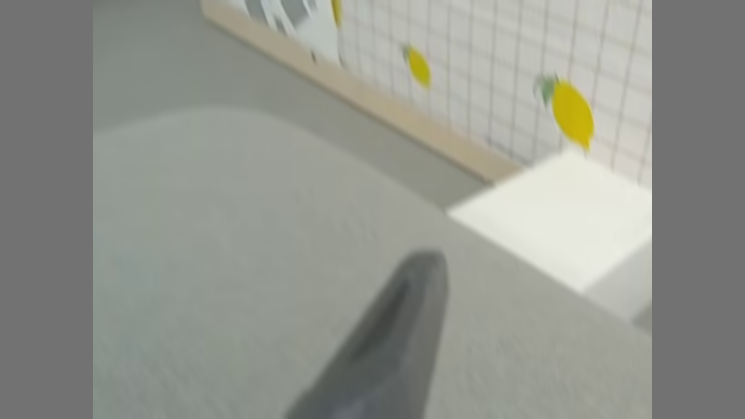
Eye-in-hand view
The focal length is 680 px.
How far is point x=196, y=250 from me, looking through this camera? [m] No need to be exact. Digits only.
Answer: 0.5
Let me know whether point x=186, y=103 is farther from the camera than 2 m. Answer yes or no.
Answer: no
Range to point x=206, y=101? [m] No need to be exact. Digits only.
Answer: 1.5
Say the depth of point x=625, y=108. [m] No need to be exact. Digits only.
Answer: 0.9
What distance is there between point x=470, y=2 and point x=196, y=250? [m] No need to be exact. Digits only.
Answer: 0.7
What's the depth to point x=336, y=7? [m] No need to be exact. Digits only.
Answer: 1.3
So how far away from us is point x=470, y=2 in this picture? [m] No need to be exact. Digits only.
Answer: 1.0
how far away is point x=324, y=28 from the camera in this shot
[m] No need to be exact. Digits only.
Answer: 1.4
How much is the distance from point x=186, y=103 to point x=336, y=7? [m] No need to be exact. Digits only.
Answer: 0.4
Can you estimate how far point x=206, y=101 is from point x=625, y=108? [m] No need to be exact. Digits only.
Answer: 0.9
